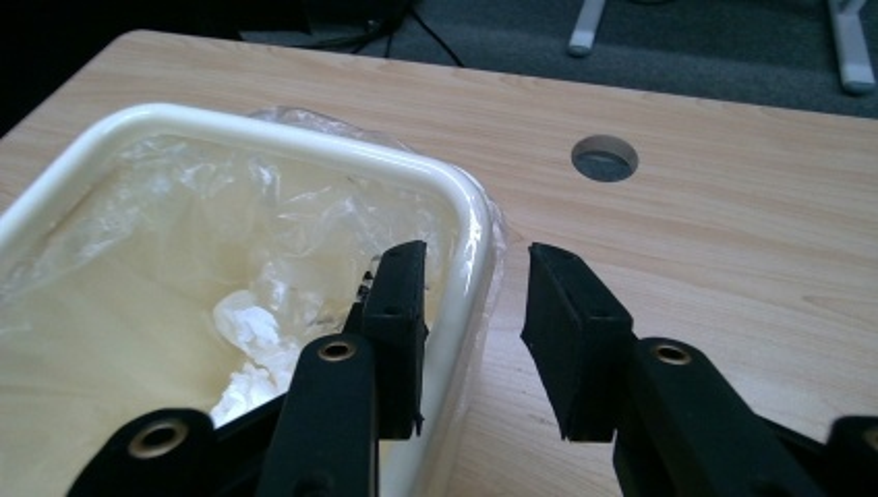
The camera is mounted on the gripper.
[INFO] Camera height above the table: 264mm.
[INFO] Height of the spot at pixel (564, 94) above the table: 0mm.
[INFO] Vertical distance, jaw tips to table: 166mm.
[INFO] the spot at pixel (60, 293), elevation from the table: 125mm.
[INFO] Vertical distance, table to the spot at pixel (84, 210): 143mm.
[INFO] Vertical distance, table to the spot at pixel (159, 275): 101mm.
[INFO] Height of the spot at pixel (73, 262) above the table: 130mm.
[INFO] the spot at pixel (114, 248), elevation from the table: 123mm.
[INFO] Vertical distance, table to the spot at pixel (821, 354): 0mm.
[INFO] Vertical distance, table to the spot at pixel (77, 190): 150mm.
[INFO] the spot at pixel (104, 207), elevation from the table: 139mm.
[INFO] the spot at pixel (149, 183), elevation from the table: 138mm.
